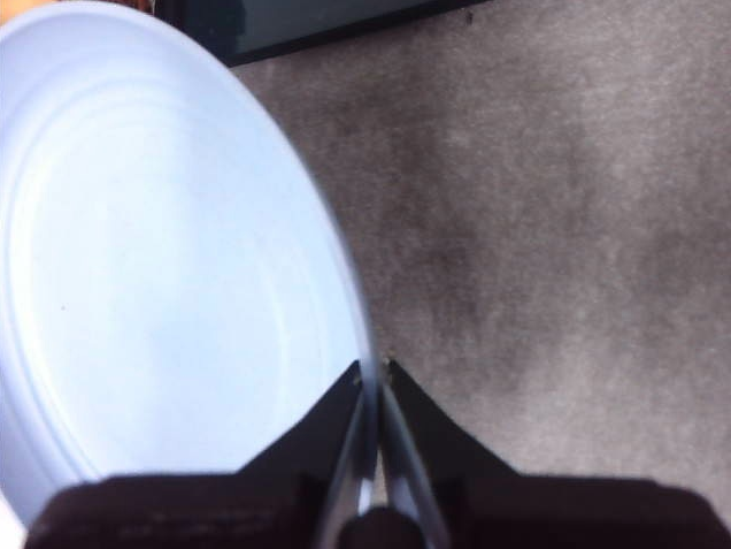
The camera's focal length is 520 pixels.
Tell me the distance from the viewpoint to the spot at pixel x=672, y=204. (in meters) Roughly 0.165 m from the viewpoint.
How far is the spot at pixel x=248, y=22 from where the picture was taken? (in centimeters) 27.6 cm, roughly.
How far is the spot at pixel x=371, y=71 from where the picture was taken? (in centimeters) 23.5 cm from the camera.
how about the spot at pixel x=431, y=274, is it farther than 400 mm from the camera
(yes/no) no
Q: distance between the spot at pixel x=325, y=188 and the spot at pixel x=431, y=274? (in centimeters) About 7.0 cm.
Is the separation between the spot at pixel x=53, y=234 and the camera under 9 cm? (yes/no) no
